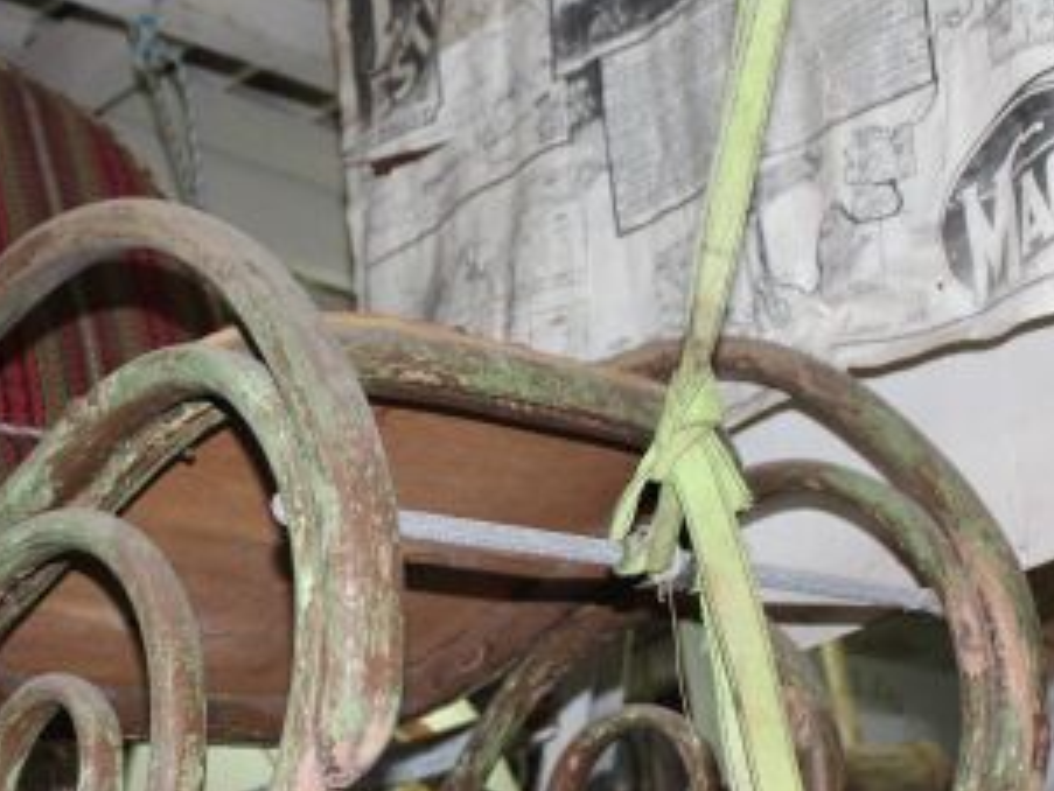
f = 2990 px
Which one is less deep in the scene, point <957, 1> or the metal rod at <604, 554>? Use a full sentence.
Measured from the camera, the closer of point <957, 1> and the metal rod at <604, 554> is the metal rod at <604, 554>.

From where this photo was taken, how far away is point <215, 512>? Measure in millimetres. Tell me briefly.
Measured from the camera, point <215, 512> is 2056mm away.

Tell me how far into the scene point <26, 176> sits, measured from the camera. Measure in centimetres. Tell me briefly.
From the viewpoint of this photo, point <26, 176> is 267.0cm away.

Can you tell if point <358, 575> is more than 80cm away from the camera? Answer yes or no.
yes

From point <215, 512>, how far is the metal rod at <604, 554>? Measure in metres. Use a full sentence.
The actual distance between point <215, 512> and the metal rod at <604, 554> is close to 0.273m.

